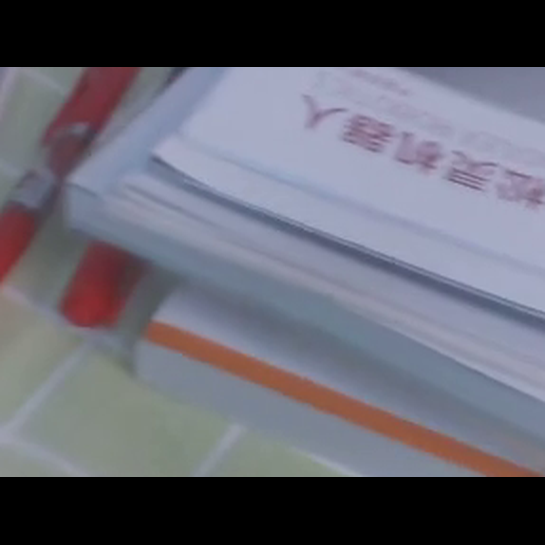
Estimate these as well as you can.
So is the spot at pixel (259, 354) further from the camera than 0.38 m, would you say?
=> no
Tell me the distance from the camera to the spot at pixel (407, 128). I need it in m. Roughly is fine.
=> The camera is 0.28 m from the spot at pixel (407, 128).
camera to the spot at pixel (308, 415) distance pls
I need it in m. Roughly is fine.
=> It's roughly 0.28 m from the lens.
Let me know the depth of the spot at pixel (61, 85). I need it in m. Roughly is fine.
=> The camera is 0.38 m from the spot at pixel (61, 85).
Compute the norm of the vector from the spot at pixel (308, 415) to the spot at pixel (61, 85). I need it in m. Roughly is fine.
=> My estimate is 0.16 m.
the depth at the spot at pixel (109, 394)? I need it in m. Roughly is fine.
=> Its depth is about 0.29 m.
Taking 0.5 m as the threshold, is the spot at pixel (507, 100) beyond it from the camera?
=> no
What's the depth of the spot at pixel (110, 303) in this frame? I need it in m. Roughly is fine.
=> I'd estimate 0.31 m.
